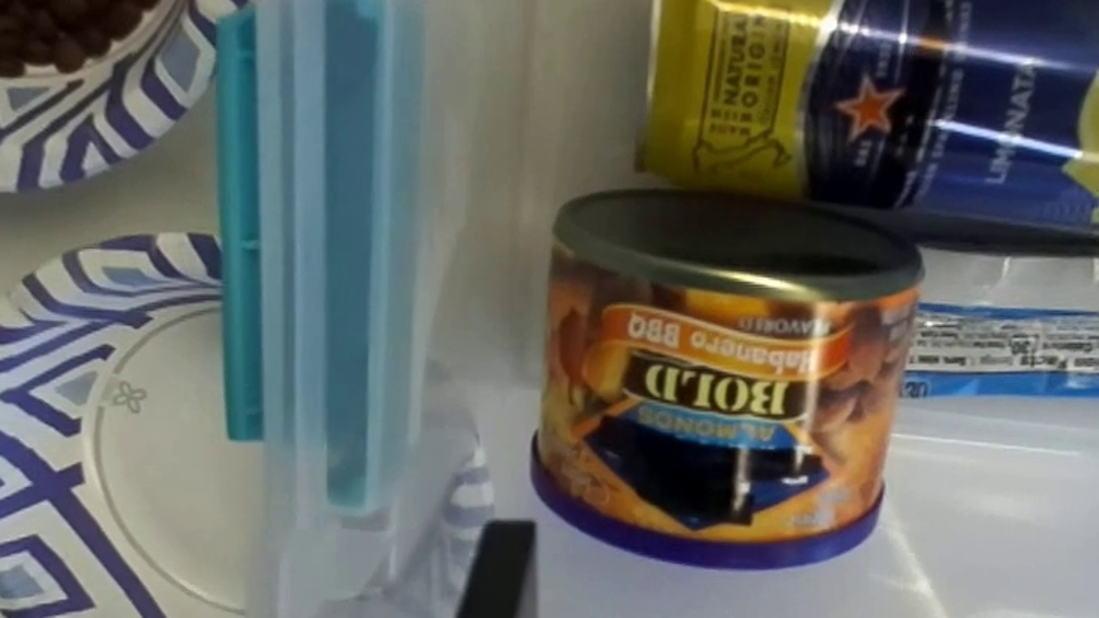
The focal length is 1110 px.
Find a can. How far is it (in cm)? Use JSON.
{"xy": [730, 299], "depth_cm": 20.9}
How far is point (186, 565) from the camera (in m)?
0.322
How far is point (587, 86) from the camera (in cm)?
28.2
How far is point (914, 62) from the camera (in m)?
0.219
